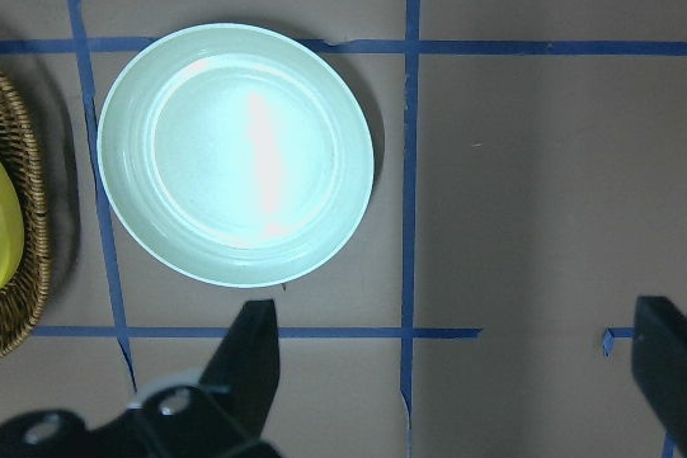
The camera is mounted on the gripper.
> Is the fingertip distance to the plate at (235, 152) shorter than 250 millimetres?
no
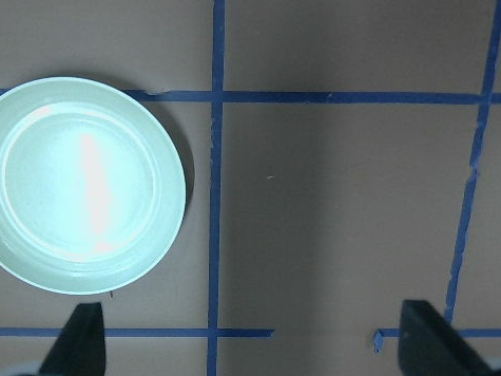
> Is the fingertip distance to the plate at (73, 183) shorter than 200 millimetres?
no
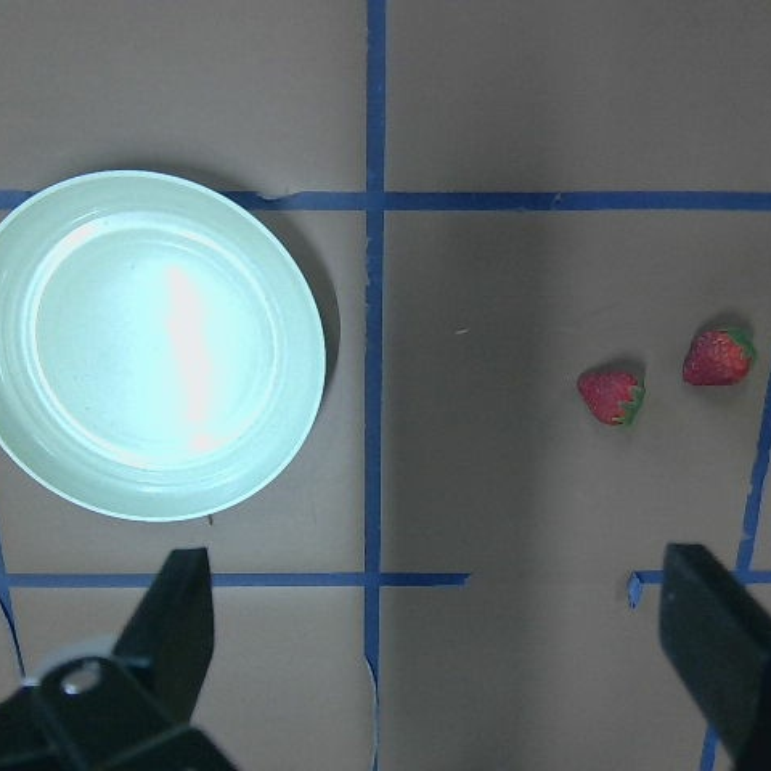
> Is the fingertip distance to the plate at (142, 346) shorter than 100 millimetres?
no
